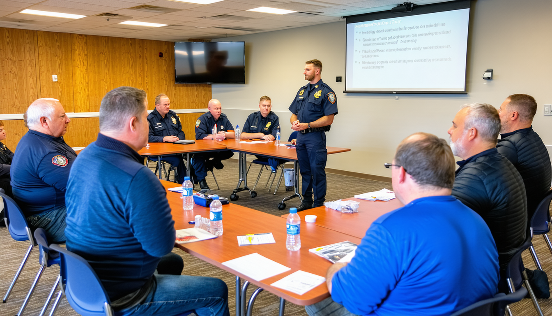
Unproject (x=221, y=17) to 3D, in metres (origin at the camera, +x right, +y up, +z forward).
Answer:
(-0.91, 2.34, 7.02)

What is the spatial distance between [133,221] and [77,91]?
810cm

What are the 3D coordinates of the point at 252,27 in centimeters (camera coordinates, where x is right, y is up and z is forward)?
(-46, 256, 830)

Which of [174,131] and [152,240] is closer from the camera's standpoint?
[152,240]

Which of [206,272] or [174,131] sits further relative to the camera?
[174,131]

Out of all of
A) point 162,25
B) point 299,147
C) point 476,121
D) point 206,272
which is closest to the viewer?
point 476,121

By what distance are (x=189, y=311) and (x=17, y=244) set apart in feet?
10.3

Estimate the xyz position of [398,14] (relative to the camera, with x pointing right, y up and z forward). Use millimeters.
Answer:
(1874, 2188, 6445)

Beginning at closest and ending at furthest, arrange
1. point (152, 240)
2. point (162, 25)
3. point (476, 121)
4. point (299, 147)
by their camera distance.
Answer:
point (152, 240), point (476, 121), point (299, 147), point (162, 25)

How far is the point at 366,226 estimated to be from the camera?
7.80 ft

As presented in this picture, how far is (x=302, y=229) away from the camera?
91.7 inches

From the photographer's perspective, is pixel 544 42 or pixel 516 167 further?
pixel 544 42

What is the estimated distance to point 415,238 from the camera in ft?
4.23

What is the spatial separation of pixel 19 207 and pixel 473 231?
2462mm

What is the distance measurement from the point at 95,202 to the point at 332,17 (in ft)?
20.7

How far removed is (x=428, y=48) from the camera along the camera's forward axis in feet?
20.3

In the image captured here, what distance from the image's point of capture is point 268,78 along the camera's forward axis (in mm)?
9008

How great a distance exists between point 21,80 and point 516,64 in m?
8.45

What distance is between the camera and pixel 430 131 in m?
6.29

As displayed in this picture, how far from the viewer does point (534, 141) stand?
10.0ft

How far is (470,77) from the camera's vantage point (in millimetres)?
5926

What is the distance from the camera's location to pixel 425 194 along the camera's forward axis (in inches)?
55.2

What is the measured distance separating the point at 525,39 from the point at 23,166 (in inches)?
226
